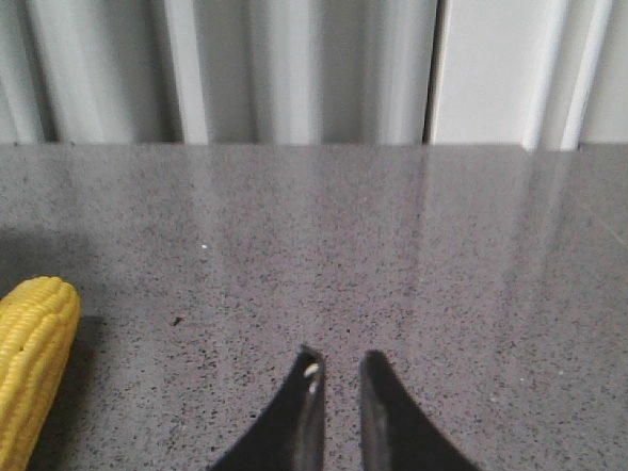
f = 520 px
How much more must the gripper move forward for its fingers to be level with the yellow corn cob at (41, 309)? ~0.151 m
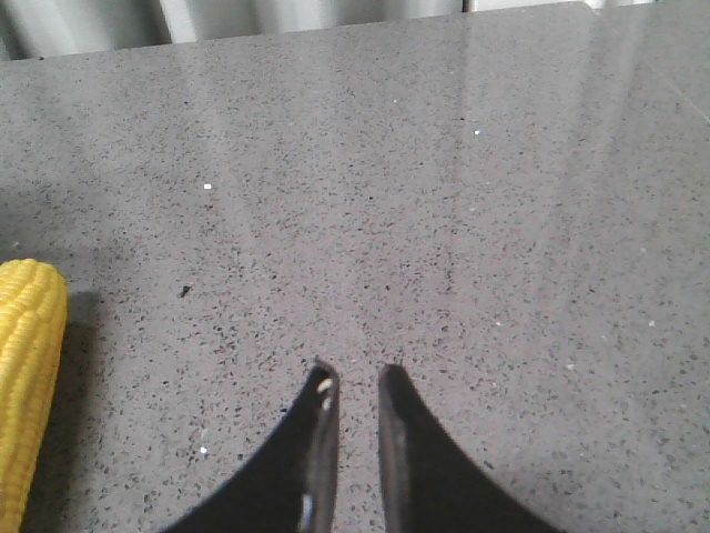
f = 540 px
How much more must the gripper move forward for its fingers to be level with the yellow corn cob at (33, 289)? ~0.133 m
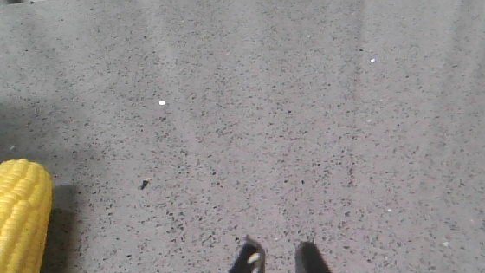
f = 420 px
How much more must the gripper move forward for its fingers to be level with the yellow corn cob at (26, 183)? ~0.133 m
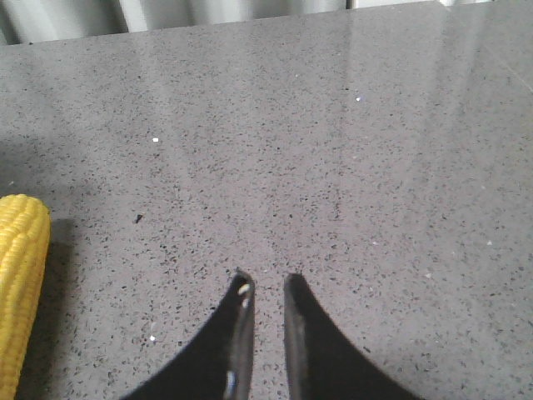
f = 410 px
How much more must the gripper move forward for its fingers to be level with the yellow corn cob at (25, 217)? ~0.133 m
